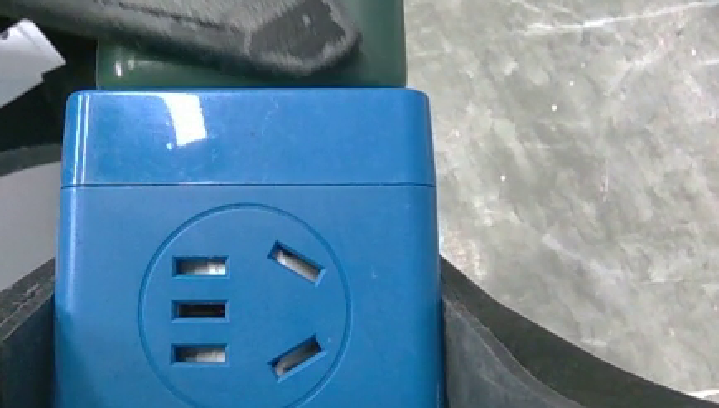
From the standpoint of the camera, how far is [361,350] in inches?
4.20

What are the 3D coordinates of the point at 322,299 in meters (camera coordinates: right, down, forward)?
(-0.006, 0.014, 0.107)

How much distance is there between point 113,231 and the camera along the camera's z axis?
106mm

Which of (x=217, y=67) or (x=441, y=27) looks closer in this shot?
(x=217, y=67)

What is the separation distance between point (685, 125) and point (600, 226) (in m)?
0.06

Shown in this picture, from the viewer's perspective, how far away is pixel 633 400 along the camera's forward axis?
0.07 metres

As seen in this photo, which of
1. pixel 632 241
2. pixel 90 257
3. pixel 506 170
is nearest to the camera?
pixel 90 257

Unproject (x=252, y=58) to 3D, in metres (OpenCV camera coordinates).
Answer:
(-0.017, -0.023, 0.113)

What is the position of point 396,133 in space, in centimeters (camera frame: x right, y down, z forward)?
(0.5, -1.1, 11.3)

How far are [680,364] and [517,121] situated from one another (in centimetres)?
14.0

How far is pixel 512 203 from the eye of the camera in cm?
38.7

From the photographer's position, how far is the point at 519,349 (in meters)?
0.09

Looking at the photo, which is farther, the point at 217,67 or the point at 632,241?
the point at 632,241

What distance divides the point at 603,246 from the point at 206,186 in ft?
0.96

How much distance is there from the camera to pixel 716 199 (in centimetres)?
34.3

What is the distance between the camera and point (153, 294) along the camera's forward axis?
10.5 centimetres

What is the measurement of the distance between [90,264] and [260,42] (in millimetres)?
44

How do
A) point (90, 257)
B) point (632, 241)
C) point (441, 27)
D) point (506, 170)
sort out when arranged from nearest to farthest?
point (90, 257)
point (632, 241)
point (506, 170)
point (441, 27)

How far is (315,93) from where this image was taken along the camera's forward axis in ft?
0.37

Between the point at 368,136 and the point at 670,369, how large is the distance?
0.28m

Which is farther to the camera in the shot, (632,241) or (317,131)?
(632,241)

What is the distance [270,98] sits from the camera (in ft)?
0.37

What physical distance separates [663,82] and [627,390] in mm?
318
